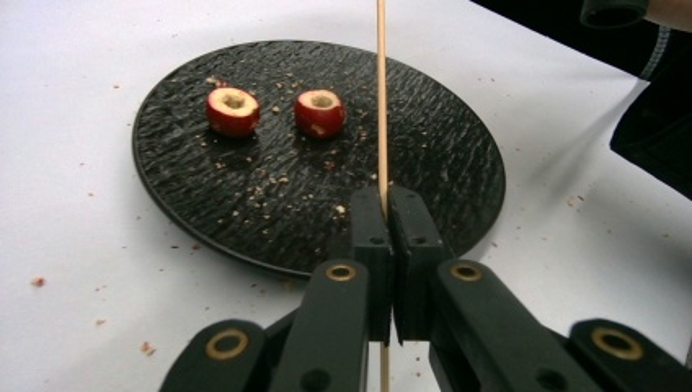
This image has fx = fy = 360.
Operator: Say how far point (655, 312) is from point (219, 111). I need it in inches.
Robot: 9.9
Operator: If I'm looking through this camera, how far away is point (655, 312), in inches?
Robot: 7.2
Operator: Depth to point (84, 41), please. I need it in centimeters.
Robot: 26.2
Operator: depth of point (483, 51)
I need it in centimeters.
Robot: 38.7
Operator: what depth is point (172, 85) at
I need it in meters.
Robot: 0.208
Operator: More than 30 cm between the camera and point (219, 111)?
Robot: no
